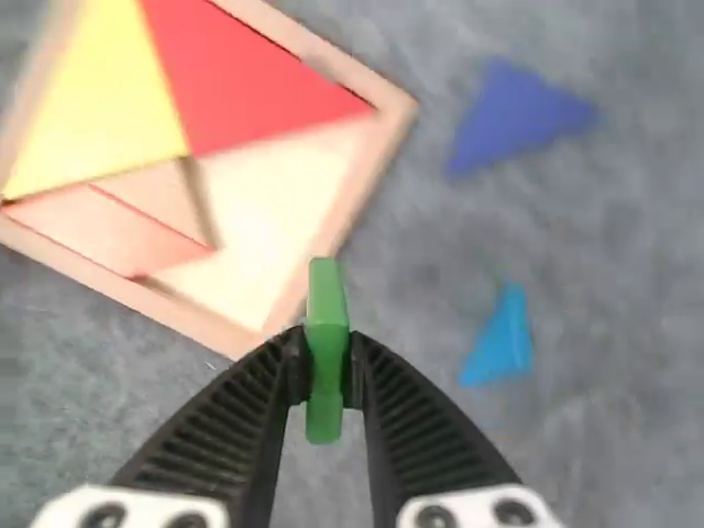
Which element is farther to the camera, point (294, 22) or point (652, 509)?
point (652, 509)

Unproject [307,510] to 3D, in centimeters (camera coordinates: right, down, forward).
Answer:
(-1.7, 11.3, 22.5)

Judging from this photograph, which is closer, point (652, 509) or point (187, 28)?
point (187, 28)

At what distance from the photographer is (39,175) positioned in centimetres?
18.5

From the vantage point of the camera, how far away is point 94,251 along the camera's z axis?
193 millimetres

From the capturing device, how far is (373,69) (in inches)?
7.49

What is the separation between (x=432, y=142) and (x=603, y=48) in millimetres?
75

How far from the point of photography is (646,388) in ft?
0.730

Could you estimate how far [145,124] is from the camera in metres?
0.185

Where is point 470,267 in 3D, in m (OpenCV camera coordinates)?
(0.051, 0.004, 0.207)

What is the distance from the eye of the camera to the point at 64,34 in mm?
177

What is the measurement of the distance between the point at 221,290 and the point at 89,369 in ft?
0.213

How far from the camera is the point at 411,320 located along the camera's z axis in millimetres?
210

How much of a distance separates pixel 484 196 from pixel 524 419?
0.101m

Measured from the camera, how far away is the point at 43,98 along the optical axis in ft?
0.589

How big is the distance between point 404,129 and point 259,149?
0.186 feet

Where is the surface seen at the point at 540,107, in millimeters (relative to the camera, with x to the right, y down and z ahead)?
(74, -58, 191)

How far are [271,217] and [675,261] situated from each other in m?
0.171

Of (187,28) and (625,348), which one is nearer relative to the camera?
(187,28)

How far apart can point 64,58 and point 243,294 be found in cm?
10.6

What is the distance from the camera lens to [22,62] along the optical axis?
184 mm
